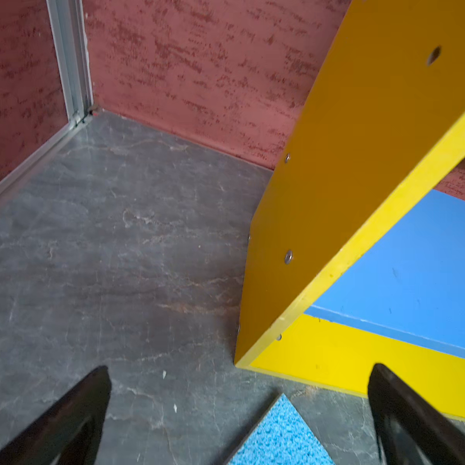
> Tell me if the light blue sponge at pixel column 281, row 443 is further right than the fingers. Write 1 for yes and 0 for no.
1
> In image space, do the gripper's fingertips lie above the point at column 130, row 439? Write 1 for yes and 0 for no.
1
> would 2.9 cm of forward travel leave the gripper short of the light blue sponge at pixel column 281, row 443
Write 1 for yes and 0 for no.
1
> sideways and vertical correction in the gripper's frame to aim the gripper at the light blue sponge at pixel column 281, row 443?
3.8 cm to the right, 17.5 cm down
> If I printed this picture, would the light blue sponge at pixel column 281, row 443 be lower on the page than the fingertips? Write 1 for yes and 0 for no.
1
